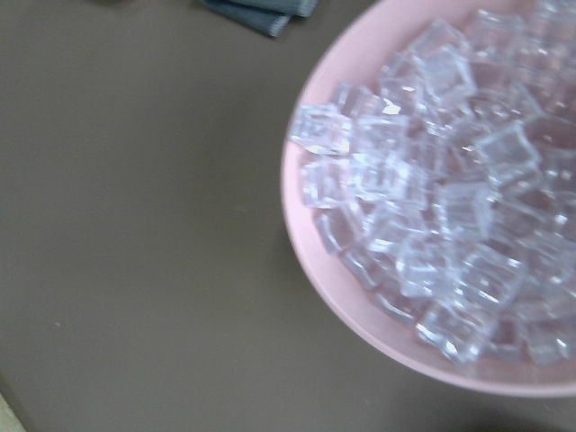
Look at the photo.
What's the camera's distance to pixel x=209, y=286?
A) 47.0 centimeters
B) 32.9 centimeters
B
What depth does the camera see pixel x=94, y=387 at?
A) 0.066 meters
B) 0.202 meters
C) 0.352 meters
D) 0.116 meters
C
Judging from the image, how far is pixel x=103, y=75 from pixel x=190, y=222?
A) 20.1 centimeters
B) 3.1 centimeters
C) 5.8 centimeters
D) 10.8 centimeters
A
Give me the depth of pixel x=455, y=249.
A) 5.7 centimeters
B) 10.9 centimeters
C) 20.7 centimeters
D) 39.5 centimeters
C
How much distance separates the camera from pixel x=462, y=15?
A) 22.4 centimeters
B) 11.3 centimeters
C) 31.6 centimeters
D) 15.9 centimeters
A
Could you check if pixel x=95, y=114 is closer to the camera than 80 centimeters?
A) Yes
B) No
A
